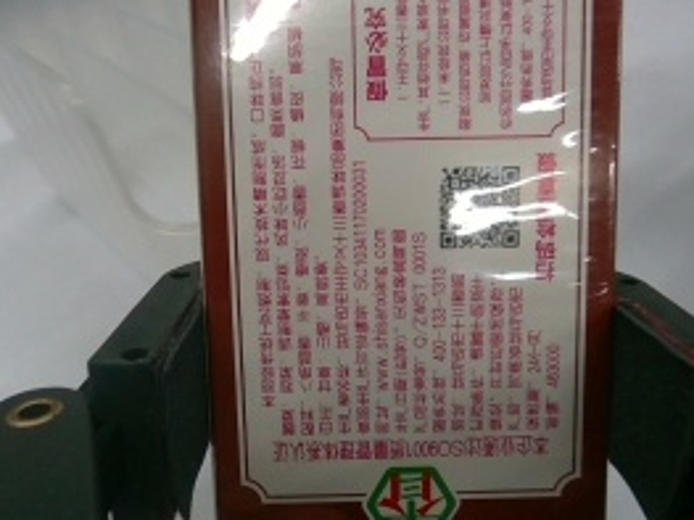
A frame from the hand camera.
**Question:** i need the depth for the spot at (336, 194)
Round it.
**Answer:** 8 centimeters

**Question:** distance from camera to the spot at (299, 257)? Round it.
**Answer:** 8 centimeters

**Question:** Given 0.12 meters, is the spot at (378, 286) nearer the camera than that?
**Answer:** yes

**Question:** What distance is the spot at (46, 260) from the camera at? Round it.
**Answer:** 23 centimeters

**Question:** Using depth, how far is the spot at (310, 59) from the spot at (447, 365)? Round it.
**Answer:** 4 centimeters

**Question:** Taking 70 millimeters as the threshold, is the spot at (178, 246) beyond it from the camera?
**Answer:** yes

